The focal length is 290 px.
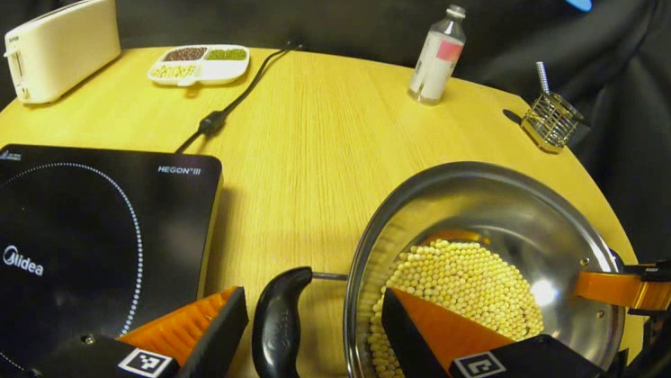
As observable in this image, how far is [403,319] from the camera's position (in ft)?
0.394

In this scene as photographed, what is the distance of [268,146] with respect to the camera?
29.5 centimetres

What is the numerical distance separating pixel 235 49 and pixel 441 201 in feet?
1.413

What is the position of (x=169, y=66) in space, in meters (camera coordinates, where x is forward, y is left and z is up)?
(0.346, 0.250, 0.210)

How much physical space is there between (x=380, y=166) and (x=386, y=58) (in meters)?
0.357

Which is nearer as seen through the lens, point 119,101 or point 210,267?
point 210,267

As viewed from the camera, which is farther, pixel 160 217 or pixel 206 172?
pixel 206 172

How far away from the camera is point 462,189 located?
0.218 meters

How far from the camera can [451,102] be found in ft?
1.496

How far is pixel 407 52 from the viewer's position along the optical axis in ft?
1.679

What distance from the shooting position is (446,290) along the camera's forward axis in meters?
0.201

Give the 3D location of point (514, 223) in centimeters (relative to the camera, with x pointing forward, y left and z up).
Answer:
(23.4, -17.1, -3.9)

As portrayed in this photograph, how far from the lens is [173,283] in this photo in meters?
0.135

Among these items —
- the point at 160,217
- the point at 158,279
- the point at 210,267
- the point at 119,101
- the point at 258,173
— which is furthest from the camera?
the point at 119,101

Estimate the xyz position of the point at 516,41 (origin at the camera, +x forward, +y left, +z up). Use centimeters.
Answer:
(46.1, -40.9, 35.7)

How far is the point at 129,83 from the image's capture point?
1.135ft

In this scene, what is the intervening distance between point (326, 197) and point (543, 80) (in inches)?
18.34

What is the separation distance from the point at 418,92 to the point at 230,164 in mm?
317

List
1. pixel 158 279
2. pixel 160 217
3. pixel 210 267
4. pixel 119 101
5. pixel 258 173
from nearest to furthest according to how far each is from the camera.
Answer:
1. pixel 158 279
2. pixel 160 217
3. pixel 210 267
4. pixel 258 173
5. pixel 119 101

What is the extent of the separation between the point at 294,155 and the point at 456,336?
9.47 inches

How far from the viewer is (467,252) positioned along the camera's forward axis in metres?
0.227

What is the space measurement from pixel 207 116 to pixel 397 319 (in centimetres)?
28.6

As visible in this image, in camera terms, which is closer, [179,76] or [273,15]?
[179,76]
